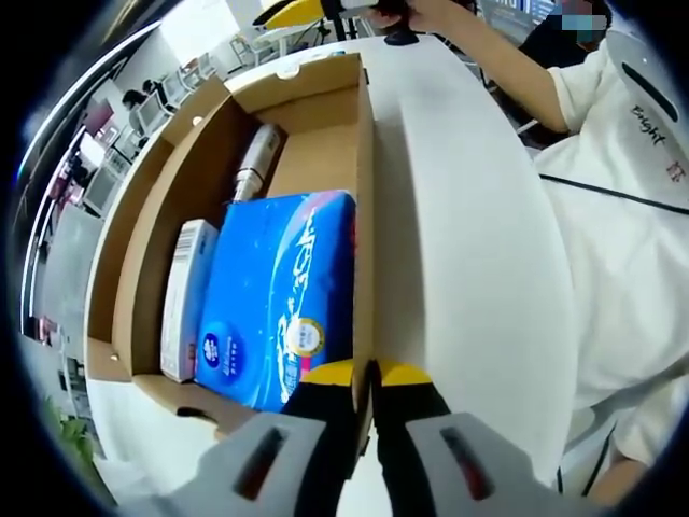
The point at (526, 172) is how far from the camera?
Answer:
17.9 cm
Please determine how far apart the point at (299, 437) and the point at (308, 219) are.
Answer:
10.7 cm
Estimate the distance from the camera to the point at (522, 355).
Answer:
12.7 cm
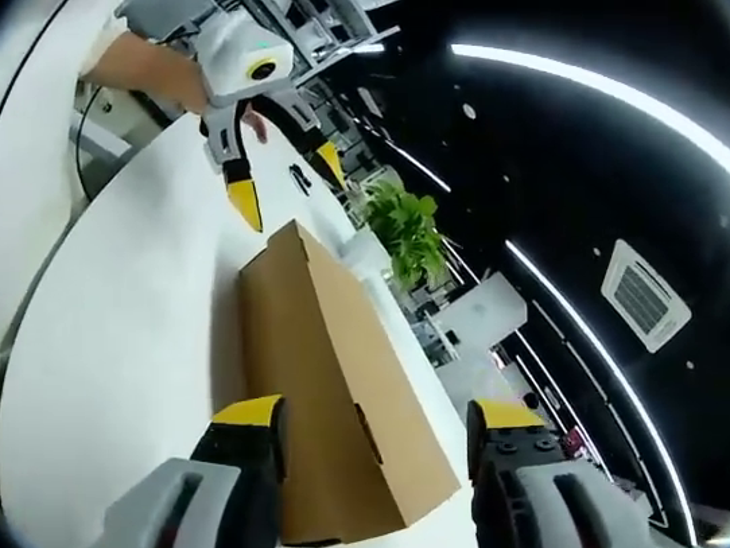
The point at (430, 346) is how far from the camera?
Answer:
393.8 cm
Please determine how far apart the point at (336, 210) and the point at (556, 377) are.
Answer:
518.5 cm
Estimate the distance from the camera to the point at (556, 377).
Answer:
418.7 cm
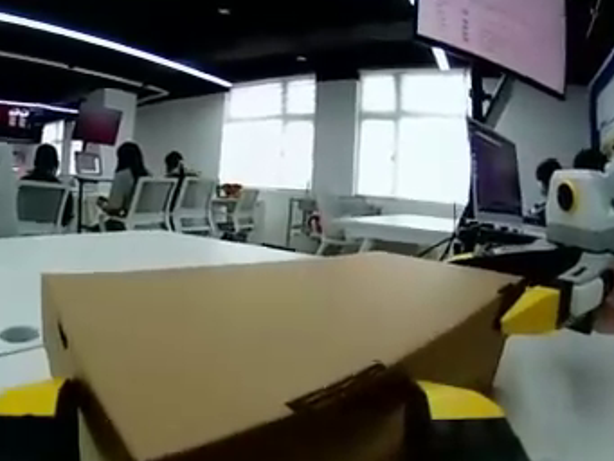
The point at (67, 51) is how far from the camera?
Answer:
382.9 cm
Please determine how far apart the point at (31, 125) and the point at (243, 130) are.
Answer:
359.9 cm
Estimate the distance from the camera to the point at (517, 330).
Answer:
20.0 cm
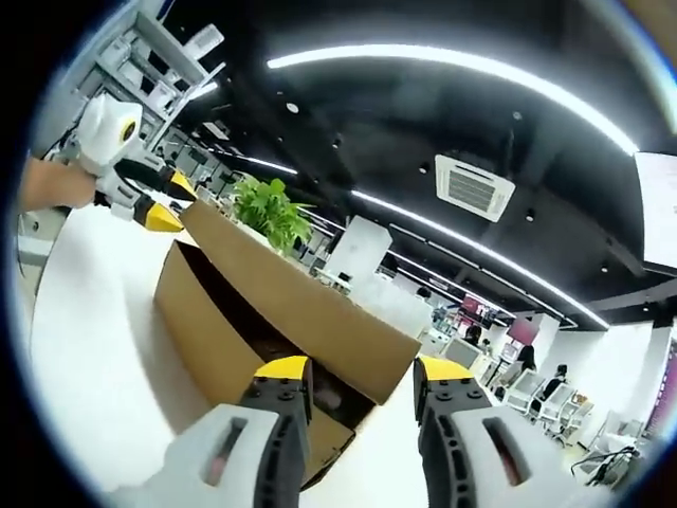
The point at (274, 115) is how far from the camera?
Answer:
313.3 cm
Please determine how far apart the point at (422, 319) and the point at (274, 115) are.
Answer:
387.9 cm
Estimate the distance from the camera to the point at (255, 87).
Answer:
247.8 cm
